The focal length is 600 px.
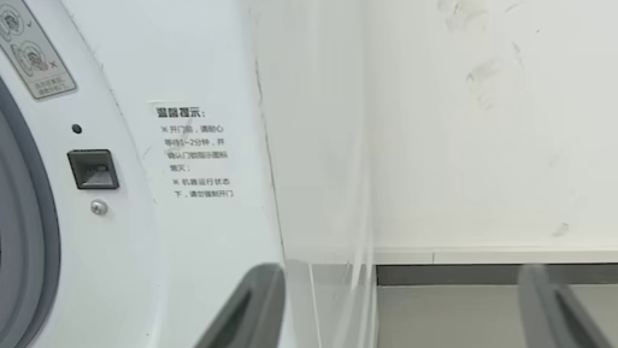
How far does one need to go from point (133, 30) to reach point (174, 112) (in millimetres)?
38

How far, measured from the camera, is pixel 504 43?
82.4cm

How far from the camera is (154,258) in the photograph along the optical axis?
34.6 centimetres

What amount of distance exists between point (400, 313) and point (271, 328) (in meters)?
0.886

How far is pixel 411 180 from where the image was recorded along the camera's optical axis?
3.062ft

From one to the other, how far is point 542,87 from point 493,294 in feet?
1.149

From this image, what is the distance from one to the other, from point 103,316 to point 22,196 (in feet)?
0.282

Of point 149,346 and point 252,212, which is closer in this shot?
point 252,212

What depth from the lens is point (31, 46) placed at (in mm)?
312

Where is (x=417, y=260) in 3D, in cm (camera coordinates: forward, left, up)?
(98.2, -18.0, -14.3)

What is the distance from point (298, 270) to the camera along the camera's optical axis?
0.347m

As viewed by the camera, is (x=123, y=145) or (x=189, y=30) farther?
(x=123, y=145)

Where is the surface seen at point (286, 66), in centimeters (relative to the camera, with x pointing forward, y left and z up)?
(33.5, 1.2, 5.7)

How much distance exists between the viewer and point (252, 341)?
8.9 centimetres

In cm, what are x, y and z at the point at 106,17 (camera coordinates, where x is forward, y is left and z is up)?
(27.8, 8.6, 6.6)

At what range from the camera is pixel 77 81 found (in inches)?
12.40

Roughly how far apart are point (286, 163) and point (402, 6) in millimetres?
570

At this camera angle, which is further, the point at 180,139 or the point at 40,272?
the point at 40,272

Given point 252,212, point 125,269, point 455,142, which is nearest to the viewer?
point 252,212

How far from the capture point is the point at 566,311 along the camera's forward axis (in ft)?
0.303

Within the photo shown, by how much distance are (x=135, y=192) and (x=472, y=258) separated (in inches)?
28.83

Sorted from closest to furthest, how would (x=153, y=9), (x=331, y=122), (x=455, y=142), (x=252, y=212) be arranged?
1. (x=153, y=9)
2. (x=252, y=212)
3. (x=331, y=122)
4. (x=455, y=142)

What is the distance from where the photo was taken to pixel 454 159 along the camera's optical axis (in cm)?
90.6
